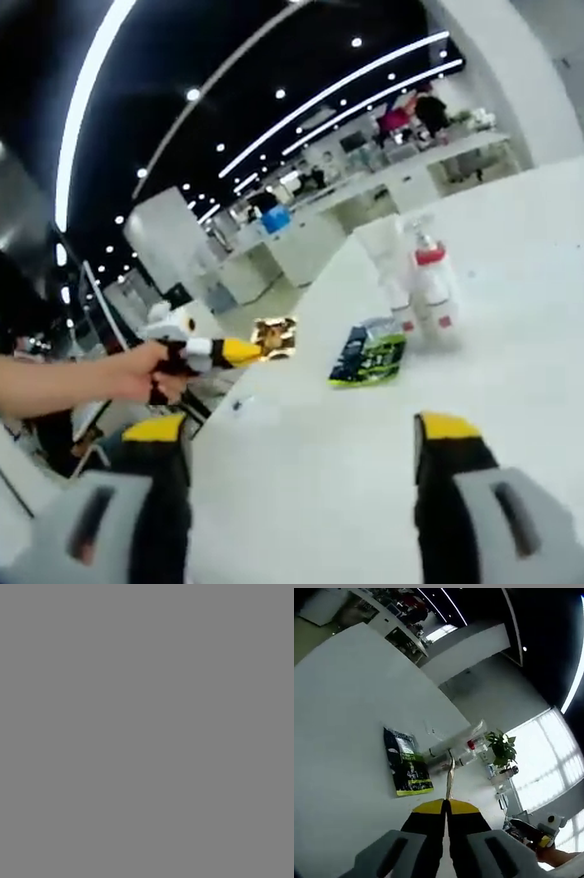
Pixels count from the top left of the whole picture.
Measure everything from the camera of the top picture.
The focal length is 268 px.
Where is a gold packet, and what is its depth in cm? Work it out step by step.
Location: (272, 335)
Edge pixels: (272, 318), (272, 359)
Size in pixels = 359 - 318 = 41 px
Actual size ≈ 5.2 cm
Distance from the camera = focal length · actual size / size in pixels = 268 · 5.2 / 41 = 34.0 cm
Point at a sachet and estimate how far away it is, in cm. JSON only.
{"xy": [369, 356], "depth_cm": 39.4}
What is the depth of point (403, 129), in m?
3.536
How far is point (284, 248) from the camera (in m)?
2.992
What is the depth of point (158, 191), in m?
4.174
